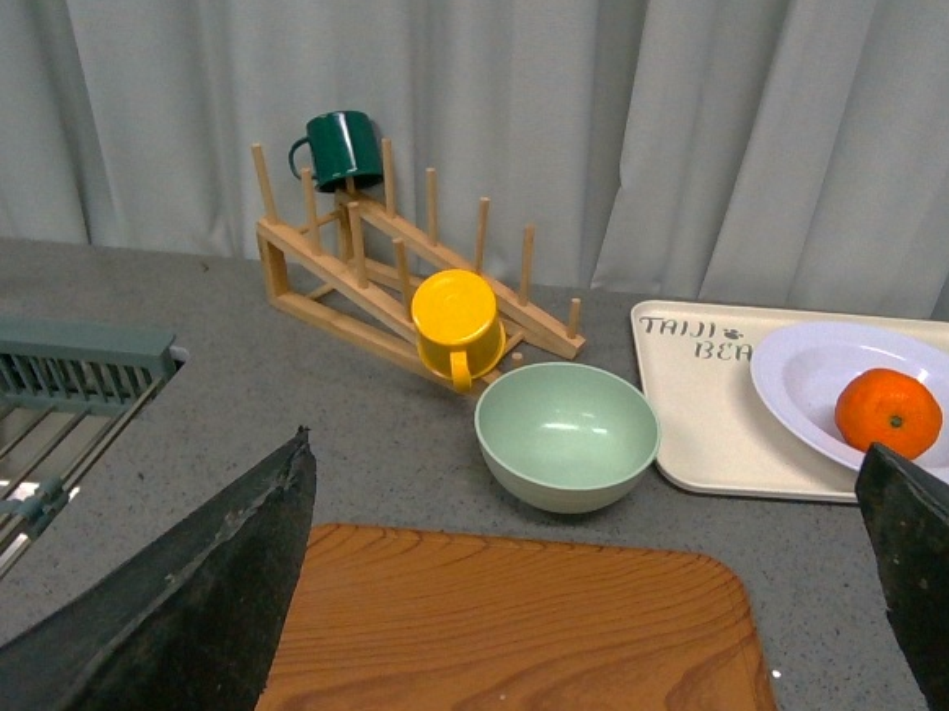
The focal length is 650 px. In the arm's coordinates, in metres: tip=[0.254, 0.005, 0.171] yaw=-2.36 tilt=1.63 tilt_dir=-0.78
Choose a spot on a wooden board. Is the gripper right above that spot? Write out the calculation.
Wooden board: pixel (414, 625)
Spot straight below the gripper: below the picture
Offset right in the picture: about -0.066 m
Offset up in the picture: about 0.186 m
Picture right, in the arm's axes = (cos(yaw), sin(yaw)) = (cos(-2.36), sin(-2.36)) = (-0.710, -0.704)
Picture up, in the arm's axes = (-sin(yaw), cos(yaw)) = (0.704, -0.710)
Move = offset right * picture right + offset up * picture up = -0.066 * (-0.710, -0.704) + 0.186 * (0.704, -0.710) = (0.178, -0.086) m
Goal = tip + move = (0.254, 0.005) + (0.178, -0.086) = (0.432, -0.081) m
Length of the move = sqrt(0.178^2 + (-0.086)^2) = 0.198 m
Lined up (within 0.02 m)? 0.198 >= 0.02, so no
